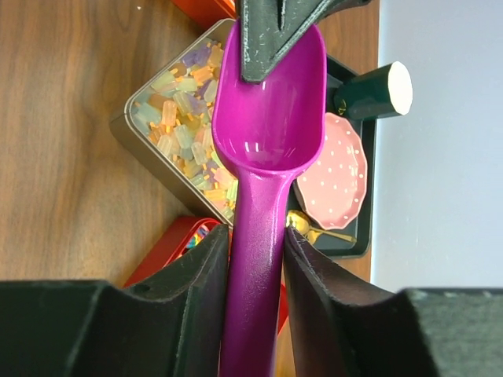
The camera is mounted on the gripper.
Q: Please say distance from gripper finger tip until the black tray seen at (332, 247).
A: 43.6 cm
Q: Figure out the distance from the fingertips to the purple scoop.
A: 6.5 cm
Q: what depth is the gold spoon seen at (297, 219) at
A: 48.6 cm
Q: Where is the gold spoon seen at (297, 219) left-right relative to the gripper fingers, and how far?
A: Right 6.3 cm
